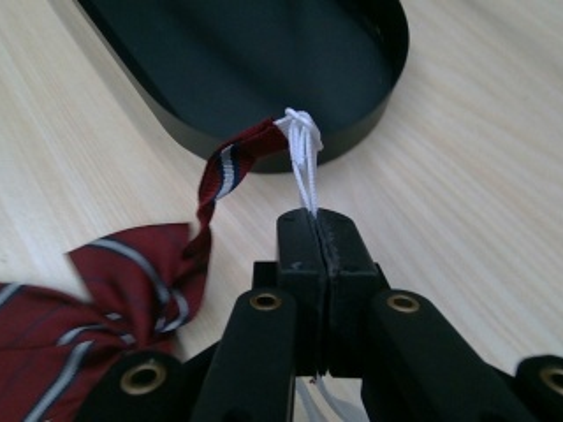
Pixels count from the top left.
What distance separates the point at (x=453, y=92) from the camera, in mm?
236mm from the camera.

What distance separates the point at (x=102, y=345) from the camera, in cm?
I'd say 16.3cm.

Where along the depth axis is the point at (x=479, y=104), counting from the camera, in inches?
Depth: 9.2in.

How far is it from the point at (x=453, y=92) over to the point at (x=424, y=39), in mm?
About 44mm apart.

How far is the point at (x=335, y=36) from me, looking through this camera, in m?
0.245m, roughly.

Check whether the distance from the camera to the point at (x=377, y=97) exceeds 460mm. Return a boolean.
False

